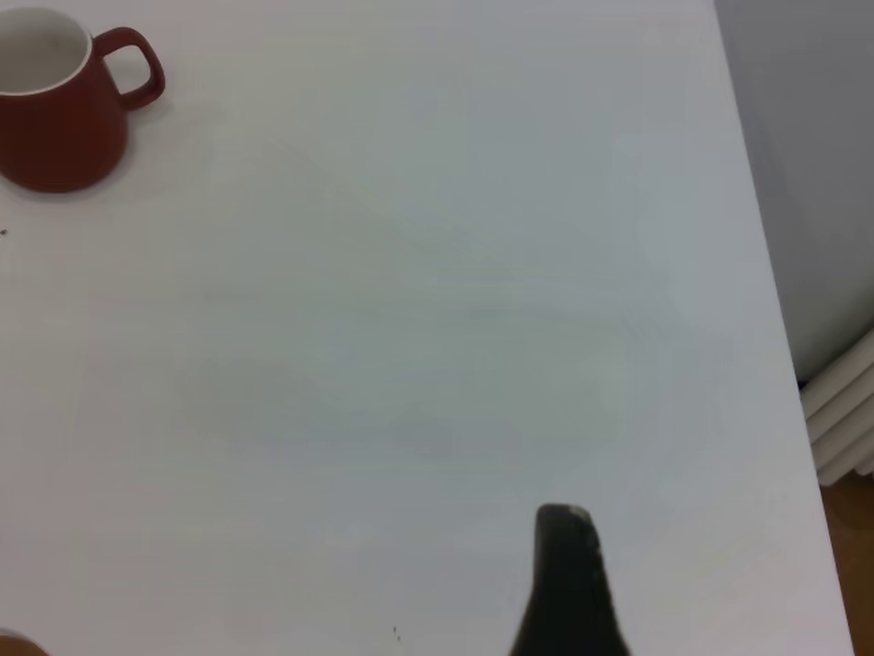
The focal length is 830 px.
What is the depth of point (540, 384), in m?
0.52
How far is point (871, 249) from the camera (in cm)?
104.8
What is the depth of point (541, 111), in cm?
63.9
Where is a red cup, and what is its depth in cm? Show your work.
Pixel: (64, 108)
Endpoints: (82, 28), (82, 186)
Size in pixels = 186 - 28 = 158 px
Real size ~ 10.0 cm
Distance = focal length * real size / size in pixels = 830 * 10.0 / 158 = 52.5 cm
